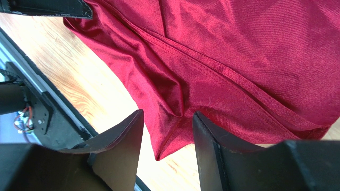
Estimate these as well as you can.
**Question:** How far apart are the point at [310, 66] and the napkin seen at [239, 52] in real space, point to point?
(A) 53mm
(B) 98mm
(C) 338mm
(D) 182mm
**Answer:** A

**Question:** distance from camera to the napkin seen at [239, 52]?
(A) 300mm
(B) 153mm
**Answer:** B

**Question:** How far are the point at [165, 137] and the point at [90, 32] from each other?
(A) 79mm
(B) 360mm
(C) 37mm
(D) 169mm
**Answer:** D

